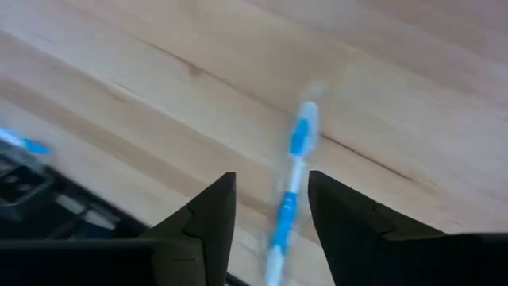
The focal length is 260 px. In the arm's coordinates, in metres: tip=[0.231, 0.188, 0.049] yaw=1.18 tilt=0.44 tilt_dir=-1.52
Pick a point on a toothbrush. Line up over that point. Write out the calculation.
Toothbrush: at (302, 144)
Going straight down, the gripper lands at: (301, 139)
Offset right in the picture ≈ 0.001 m
Offset up in the picture ≈ -0.003 m
Picture right, in the arm's axes = (cos(yaw), sin(yaw)) = (cos(1.18), sin(1.18)) = (0.381, 0.925)
Picture up, in the arm's axes = (-sin(yaw), cos(yaw)) = (-0.925, 0.381)
Move = offset right × picture right + offset up × picture up = 0.001 × (0.381, 0.925) + (-0.003) × (-0.925, 0.381) = (0.003, 0.000) m
New position = tip + move = (0.231, 0.188) + (0.003, 0.000) = (0.234, 0.188) m
Length of the move = √(0.003² + 0.000²) = 0.003 m
Lined up to begin with (within 0.02 m)? 0.003 < 0.02, so yes
